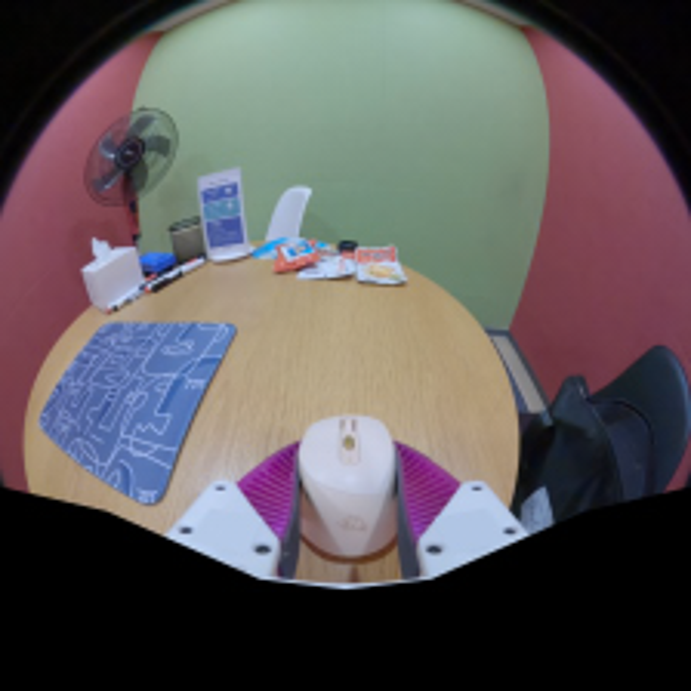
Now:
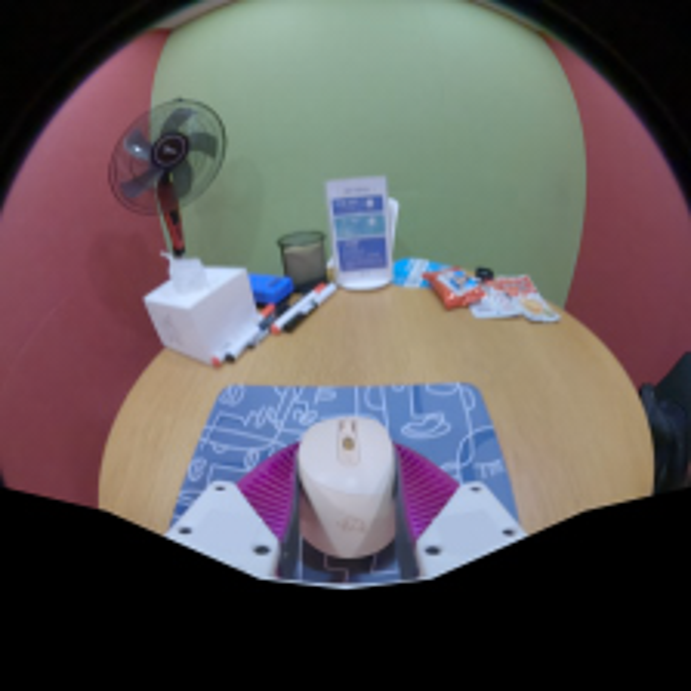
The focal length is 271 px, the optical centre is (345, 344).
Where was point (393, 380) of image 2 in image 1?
[185, 320]
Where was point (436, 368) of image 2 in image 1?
[222, 314]
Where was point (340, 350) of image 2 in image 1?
[173, 302]
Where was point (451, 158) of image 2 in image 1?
[388, 148]
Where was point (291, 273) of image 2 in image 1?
[177, 249]
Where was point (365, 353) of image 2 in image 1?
[185, 303]
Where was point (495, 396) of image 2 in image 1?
[250, 336]
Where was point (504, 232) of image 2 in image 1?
[444, 222]
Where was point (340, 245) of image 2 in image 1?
[208, 225]
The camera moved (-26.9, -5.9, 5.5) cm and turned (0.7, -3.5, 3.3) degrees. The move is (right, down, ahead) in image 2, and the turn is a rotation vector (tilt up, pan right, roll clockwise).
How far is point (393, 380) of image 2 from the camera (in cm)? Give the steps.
Same point in image 1: (185, 320)
Lens distortion: too large to triangulate
Estimated depth ≈ 30.5 cm
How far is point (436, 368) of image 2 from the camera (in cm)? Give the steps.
Same point in image 1: (222, 314)
Lens distortion: too large to triangulate
Estimated depth ≈ 31.7 cm
